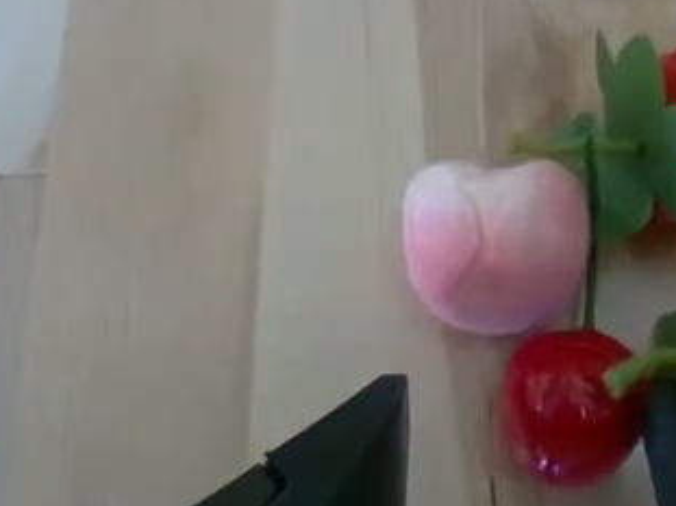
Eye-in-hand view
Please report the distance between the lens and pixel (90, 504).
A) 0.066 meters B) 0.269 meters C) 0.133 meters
C

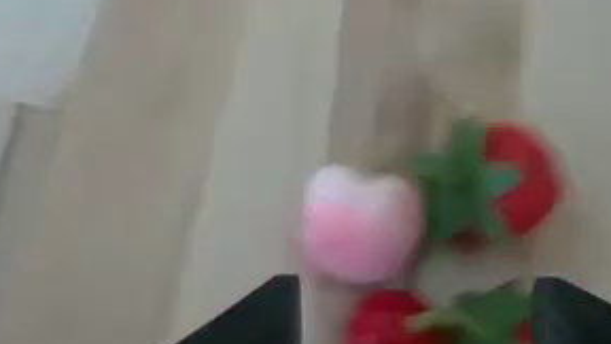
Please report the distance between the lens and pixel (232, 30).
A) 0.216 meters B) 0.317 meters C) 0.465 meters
A

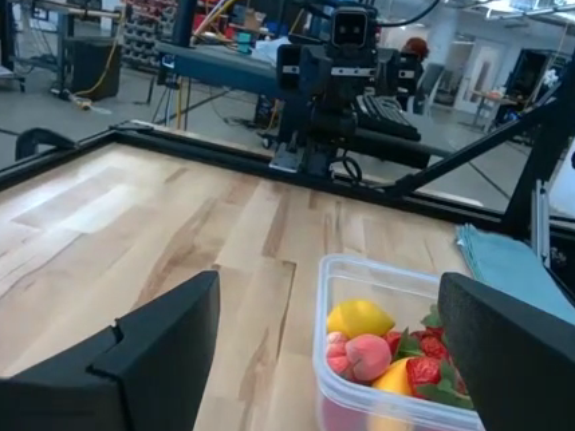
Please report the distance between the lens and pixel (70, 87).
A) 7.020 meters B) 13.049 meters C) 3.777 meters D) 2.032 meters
C

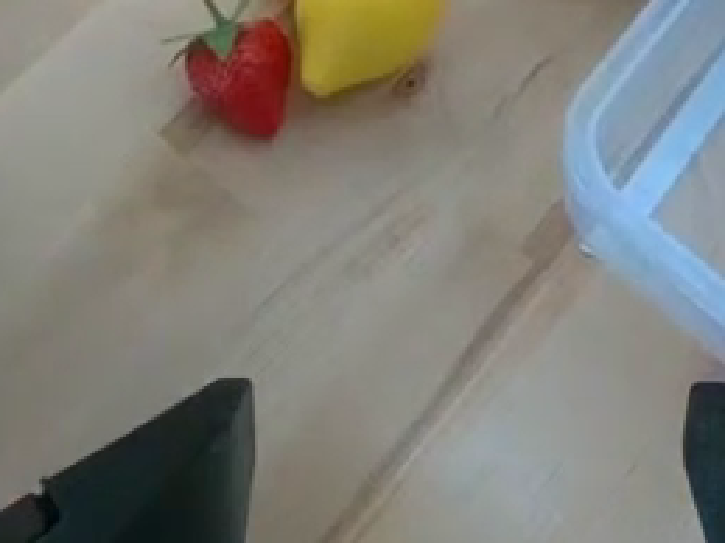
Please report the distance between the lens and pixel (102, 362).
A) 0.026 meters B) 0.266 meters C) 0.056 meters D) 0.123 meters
B

